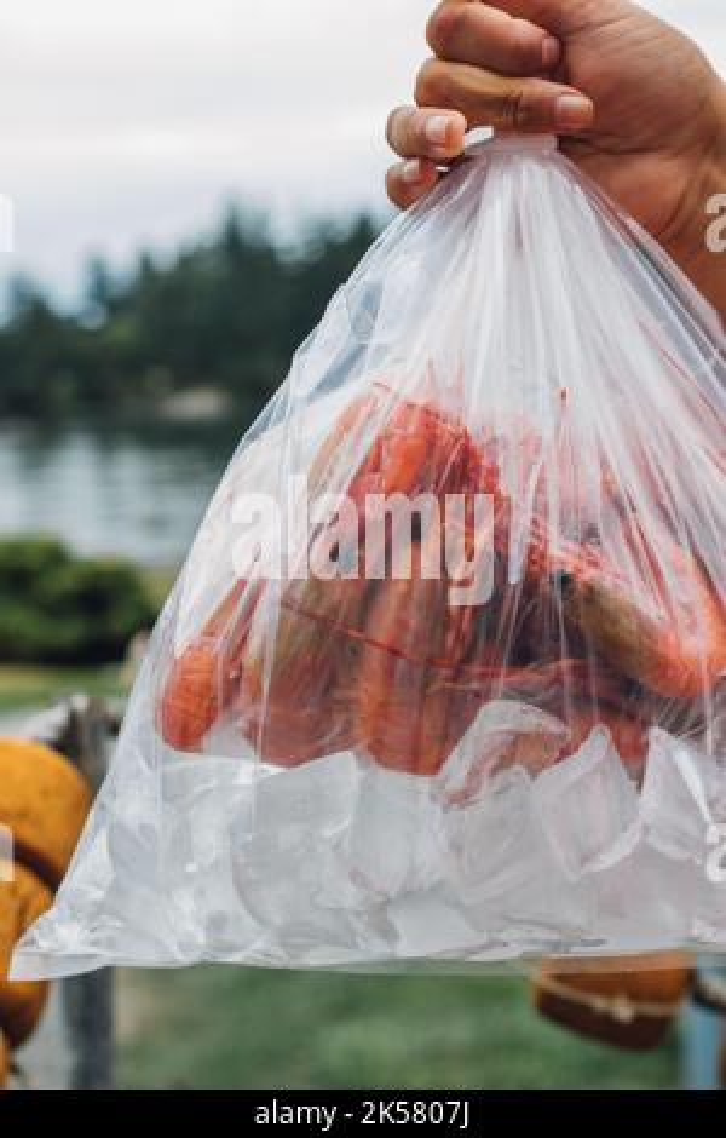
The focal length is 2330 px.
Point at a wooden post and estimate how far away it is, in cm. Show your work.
Location: (98, 986)
Opposite edges: (78, 696), (93, 1088)
Apparent span = √((93 - 78)² + (1088 - 696)²) = 392 px
Real span ≈ 45.0 cm
Depth = focal length × real span / apparent span = 2330 × 45.0 / 392 = 267.5 cm
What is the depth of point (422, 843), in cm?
185.8
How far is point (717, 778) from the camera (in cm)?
188.3
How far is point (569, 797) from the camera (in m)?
1.86
